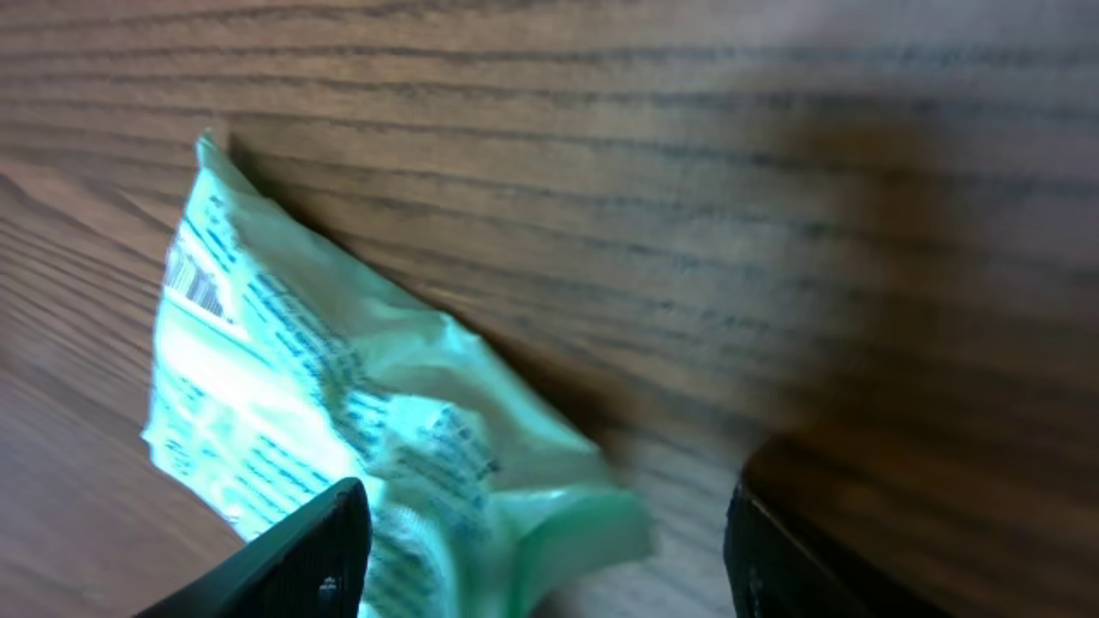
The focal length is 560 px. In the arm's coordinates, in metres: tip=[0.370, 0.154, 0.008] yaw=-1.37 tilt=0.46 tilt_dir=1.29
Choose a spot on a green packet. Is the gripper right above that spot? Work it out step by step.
Green packet: at (327, 383)
Going straight down, the gripper lands at: (554, 496)
Error right in the image ≈ -0.045 m
Error up in the image ≈ 0.016 m
Image right, in the arm's axes = (cos(yaw), sin(yaw)) = (cos(-1.37), sin(-1.37)) = (0.199, -0.980)
Image up, in the arm's axes = (-sin(yaw), cos(yaw)) = (0.980, 0.199)
Move = error right × image right + error up × image up = -0.045 × (0.199, -0.980) + 0.016 × (0.980, 0.199) = (0.007, 0.047) m
New position = tip + move = (0.370, 0.154) + (0.007, 0.047) = (0.377, 0.201) m
Distance to move = √(0.007² + 0.047²) = 0.048 m
Lined up (within 0.02 m)? 0.048 ≥ 0.02, so no
